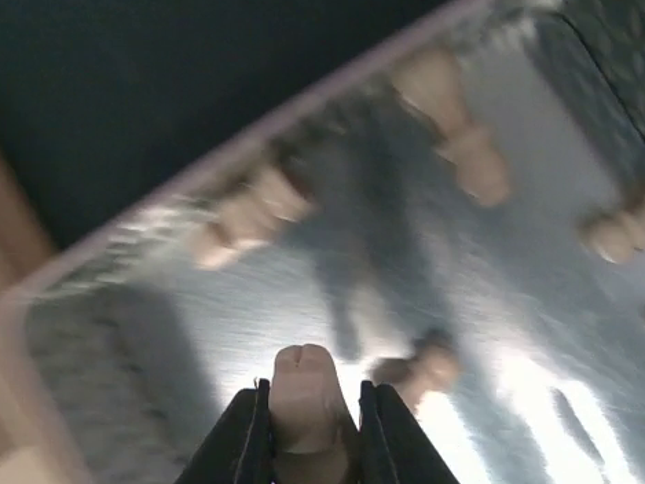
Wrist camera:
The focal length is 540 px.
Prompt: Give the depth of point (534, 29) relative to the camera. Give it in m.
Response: 0.154

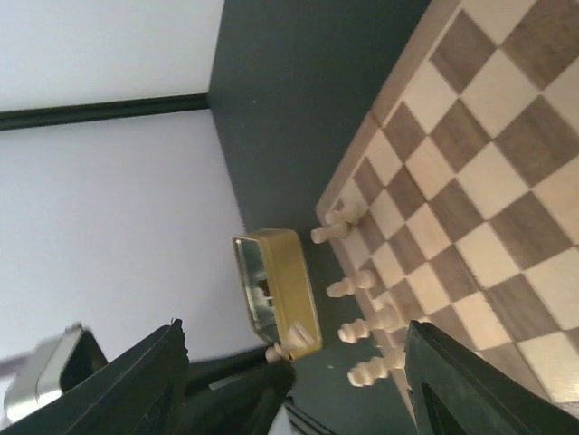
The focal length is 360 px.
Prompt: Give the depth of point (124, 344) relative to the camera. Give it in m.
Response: 0.711

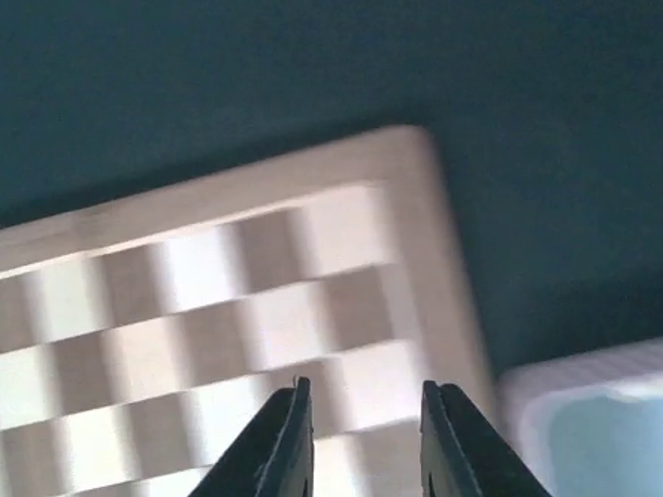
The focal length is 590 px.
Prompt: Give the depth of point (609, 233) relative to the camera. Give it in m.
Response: 0.243

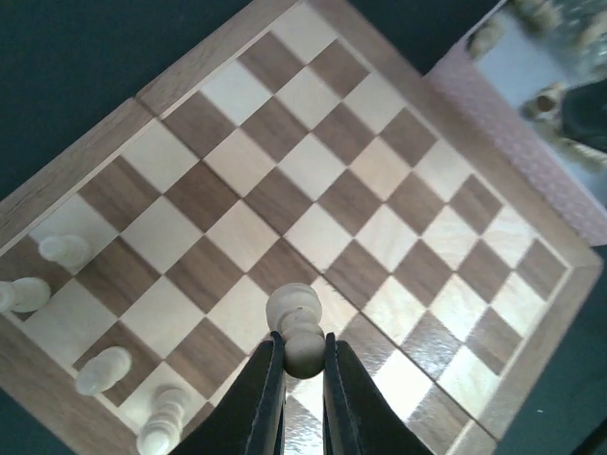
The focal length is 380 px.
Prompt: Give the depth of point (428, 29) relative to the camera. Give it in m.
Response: 0.284

